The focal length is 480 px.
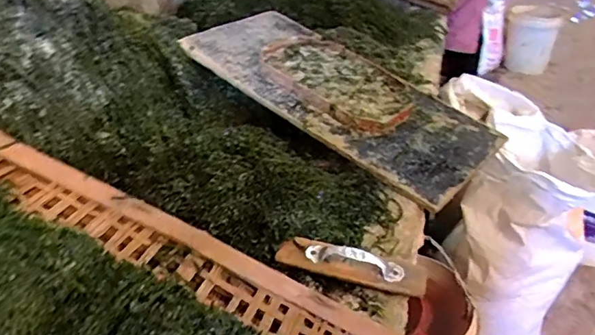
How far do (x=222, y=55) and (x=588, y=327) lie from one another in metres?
1.471

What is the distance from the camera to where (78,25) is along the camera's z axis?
91.0 centimetres

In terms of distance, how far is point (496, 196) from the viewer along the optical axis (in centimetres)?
119.8

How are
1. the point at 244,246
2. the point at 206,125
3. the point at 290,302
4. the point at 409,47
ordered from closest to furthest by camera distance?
the point at 290,302 < the point at 244,246 < the point at 206,125 < the point at 409,47

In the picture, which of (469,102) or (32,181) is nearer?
(32,181)

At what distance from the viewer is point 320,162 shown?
3.426ft

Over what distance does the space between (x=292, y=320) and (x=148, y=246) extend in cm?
19.6

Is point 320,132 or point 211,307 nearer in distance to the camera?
point 211,307

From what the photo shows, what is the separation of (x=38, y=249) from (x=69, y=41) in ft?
1.696

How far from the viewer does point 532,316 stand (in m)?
1.326

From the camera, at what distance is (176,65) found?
44.53 inches

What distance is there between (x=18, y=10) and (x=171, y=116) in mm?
331

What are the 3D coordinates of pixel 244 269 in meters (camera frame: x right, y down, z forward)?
(-0.066, 0.127, 0.606)

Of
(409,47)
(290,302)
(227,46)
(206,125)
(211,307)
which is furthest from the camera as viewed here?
(409,47)

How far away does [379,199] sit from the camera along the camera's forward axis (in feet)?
2.927

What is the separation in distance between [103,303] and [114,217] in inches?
5.42

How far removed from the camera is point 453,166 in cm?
98.2

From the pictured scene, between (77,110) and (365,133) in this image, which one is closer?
(77,110)

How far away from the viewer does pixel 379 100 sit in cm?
112.5

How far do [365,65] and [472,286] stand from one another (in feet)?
2.094

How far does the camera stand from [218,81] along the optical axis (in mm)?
1206

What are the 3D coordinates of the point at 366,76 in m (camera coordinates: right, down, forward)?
(0.172, -0.227, 1.192)

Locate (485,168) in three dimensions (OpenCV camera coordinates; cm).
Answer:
(46.2, 0.3, 118.0)
